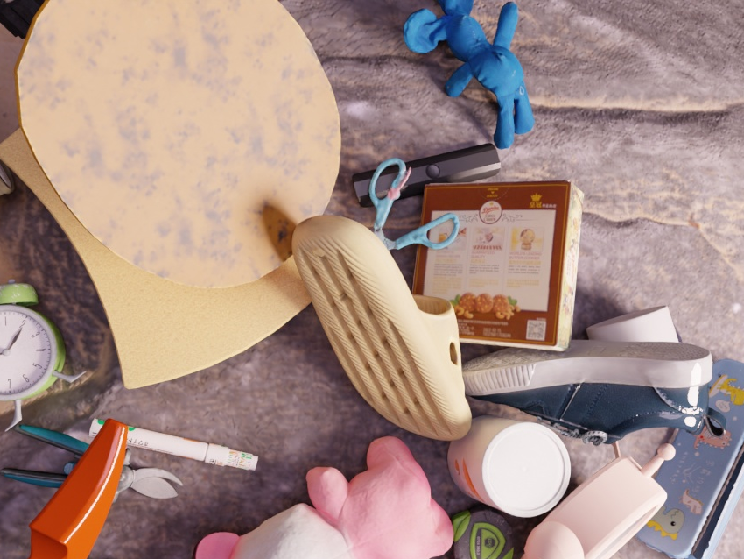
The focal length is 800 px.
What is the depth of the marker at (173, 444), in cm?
71.1
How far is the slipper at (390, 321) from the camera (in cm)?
68.1
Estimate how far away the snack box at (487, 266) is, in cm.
72.8
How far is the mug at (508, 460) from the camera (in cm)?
72.4
